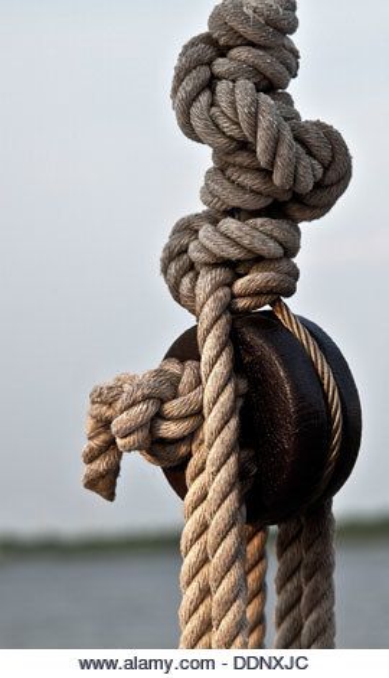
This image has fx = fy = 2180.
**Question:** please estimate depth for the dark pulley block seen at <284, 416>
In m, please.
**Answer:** 1.609 meters

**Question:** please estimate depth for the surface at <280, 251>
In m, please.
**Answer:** 1.650 meters

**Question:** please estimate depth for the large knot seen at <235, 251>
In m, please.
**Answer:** 1.646 meters

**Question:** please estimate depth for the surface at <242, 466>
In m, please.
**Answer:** 1.629 meters

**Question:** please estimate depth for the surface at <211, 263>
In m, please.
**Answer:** 1.665 meters

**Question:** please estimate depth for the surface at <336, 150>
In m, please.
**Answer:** 1.687 meters

